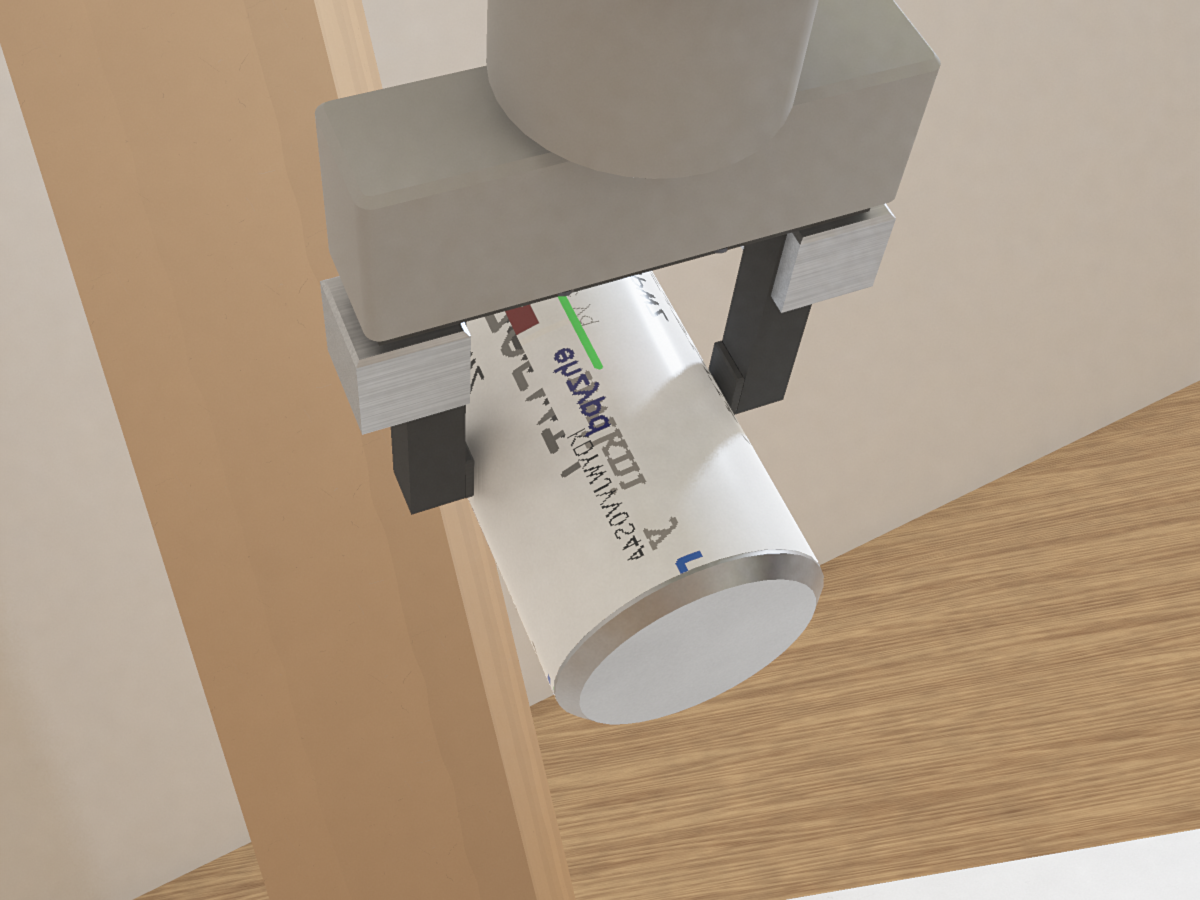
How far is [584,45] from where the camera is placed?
0.759ft

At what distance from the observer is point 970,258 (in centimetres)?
323.2

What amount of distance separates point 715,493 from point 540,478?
39 mm

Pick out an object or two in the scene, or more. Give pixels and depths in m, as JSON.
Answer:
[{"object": "can", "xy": [628, 506], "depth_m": 0.317}]

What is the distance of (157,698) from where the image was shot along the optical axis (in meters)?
2.41

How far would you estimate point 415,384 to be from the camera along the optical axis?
0.970 ft

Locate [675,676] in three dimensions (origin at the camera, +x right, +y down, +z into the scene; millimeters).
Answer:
(17, 51, 338)

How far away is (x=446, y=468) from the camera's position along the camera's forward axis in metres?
0.33

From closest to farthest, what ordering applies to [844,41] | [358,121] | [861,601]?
[358,121], [844,41], [861,601]

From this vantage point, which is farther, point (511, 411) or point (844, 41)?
point (511, 411)

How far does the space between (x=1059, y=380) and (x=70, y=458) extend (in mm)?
2212

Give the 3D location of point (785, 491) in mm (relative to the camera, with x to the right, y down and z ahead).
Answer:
(378, 85, 3057)

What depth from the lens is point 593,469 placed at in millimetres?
323

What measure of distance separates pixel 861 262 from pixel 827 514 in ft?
9.32

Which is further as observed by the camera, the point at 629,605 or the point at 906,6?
the point at 906,6

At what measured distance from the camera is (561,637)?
319 millimetres

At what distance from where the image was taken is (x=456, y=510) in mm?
1170

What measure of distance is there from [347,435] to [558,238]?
0.82 metres
